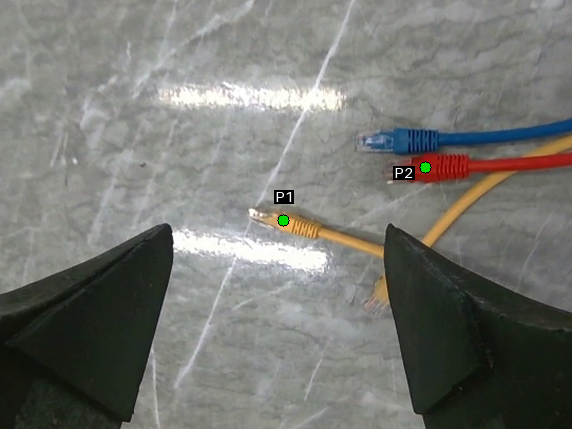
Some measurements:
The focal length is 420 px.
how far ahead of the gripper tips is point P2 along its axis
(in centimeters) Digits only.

5.9

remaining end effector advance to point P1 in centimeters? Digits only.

5.6

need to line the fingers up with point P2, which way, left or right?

right

